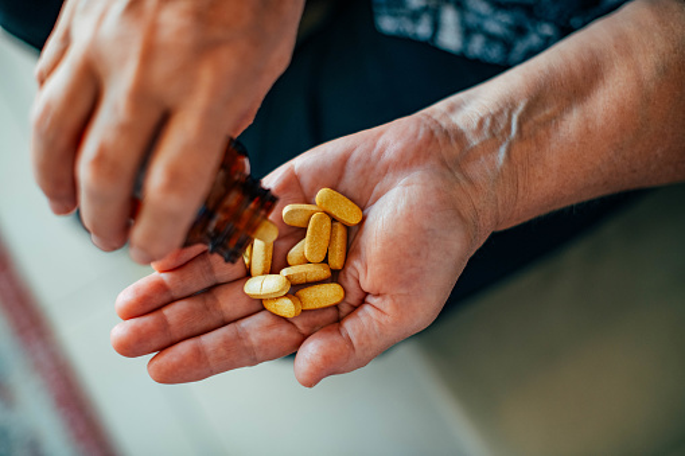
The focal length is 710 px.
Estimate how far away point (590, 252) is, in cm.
39.8
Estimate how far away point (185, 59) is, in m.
0.230
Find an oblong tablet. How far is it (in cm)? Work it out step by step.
Pixel: (307, 273)
Edges: (281, 275), (330, 271)
Apparent span = sqrt((330 - 281)^2 + (275 - 271)^2) = 49 px
Real span ≈ 2.2 cm
Depth = focal length * real span / apparent span = 710 * 2.2 / 49 = 31.9 cm
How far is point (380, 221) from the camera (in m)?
0.310
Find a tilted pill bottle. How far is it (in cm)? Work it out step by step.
Pixel: (228, 207)
Edges: (132, 218), (276, 201)
Apparent span = sqrt((276 - 132)^2 + (218 - 201)^2) = 145 px
Real span ≈ 5.4 cm
Depth = focal length * real span / apparent span = 710 * 5.4 / 145 = 26.4 cm
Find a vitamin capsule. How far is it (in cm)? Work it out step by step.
Pixel: (318, 237)
Edges: (312, 261), (322, 213)
Apparent span = sqrt((322 - 312)^2 + (261 - 213)^2) = 49 px
Real span ≈ 2.2 cm
Depth = focal length * real span / apparent span = 710 * 2.2 / 49 = 31.9 cm
